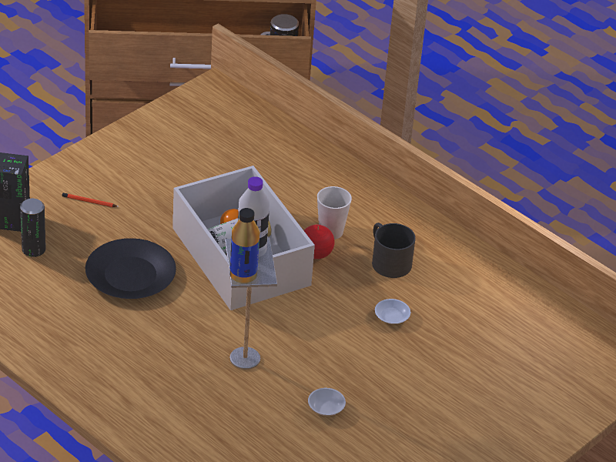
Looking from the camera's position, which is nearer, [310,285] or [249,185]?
[249,185]

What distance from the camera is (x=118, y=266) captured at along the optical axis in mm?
4530

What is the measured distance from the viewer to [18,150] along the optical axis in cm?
611.6

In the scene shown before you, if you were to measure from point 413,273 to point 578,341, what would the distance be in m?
0.41

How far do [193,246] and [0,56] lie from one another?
212.8 cm

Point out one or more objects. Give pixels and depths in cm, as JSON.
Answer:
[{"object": "plate", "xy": [130, 268], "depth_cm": 452.9}, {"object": "pencil", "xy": [88, 200], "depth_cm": 469.2}]

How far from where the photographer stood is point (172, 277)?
14.729 feet

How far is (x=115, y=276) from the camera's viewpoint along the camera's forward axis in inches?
177.36

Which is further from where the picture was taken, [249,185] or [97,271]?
[97,271]

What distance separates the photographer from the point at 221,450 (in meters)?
4.14

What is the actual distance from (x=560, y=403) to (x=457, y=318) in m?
0.32

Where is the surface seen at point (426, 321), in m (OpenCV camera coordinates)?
(0.261, 0.198, 4.464)

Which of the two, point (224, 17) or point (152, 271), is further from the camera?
point (224, 17)

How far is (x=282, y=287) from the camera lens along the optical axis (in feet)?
14.72

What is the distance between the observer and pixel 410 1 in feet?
18.16

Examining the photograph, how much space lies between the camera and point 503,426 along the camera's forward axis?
4236 mm

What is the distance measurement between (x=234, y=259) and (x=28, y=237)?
636 millimetres

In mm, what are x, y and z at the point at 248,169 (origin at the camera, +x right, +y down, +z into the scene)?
(-136, -139, 4635)
